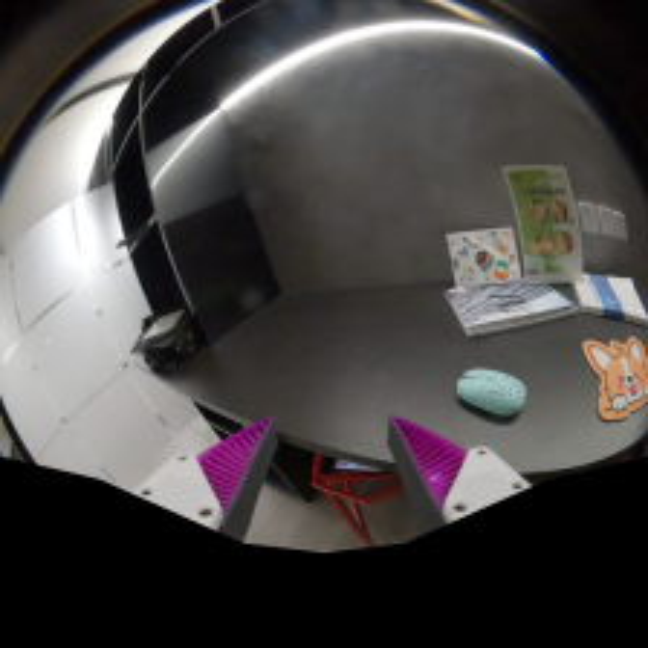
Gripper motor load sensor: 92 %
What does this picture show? A fisheye view of a dark desk holding a computer mouse, a dog-shaped flat item, some printed booklets and an upright leaflet, with two gripper fingers in front.
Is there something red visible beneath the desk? Yes, a red-framed object can be seen below the desk's edge.
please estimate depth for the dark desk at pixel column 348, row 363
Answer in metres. It's about 0.474 m away.
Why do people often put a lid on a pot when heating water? A lid traps heat, so the water boils faster.
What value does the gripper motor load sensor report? 92 %
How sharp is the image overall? Somewhat soft and low-resolution
